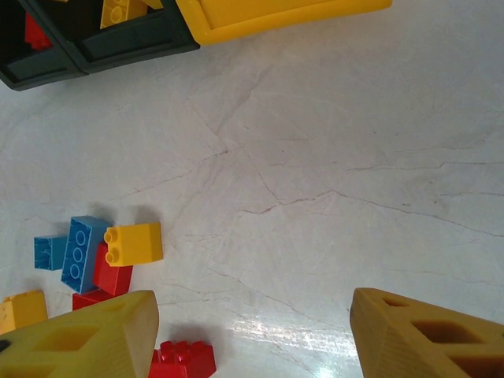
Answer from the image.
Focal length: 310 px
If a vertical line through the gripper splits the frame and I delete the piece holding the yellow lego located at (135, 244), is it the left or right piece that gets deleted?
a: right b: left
b

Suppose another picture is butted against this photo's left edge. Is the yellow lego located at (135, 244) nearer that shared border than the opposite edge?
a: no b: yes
b

